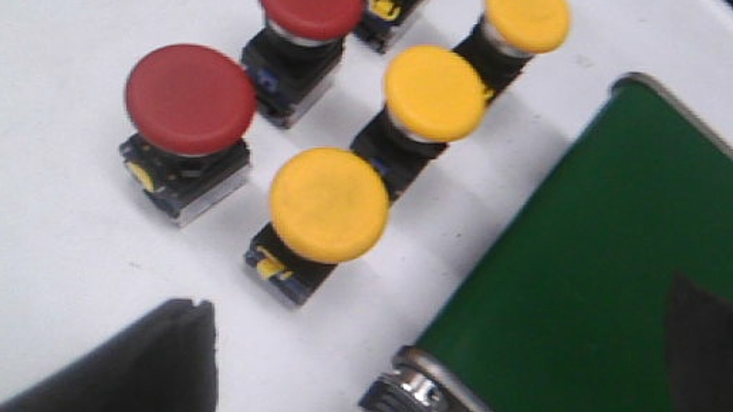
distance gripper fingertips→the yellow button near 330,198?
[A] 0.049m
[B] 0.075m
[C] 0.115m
C
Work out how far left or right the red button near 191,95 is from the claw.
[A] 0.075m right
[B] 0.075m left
B
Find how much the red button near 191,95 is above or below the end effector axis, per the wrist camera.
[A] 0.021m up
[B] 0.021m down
A
